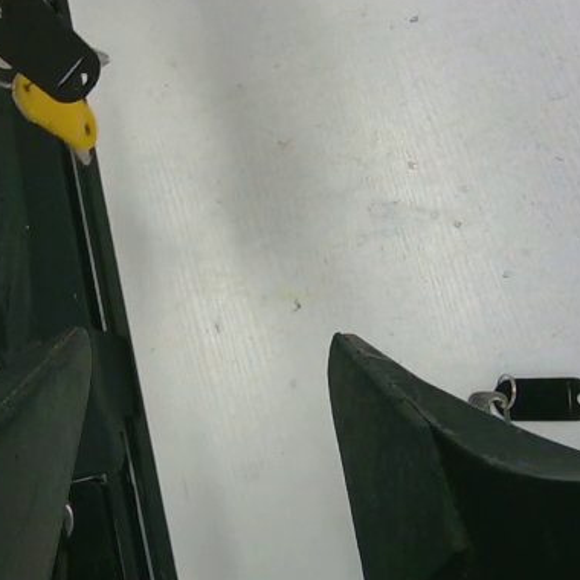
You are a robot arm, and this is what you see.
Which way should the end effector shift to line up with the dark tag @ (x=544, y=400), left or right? To reach the dark tag @ (x=544, y=400), the hand has to go right.
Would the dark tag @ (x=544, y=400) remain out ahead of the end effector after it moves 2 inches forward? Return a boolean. True
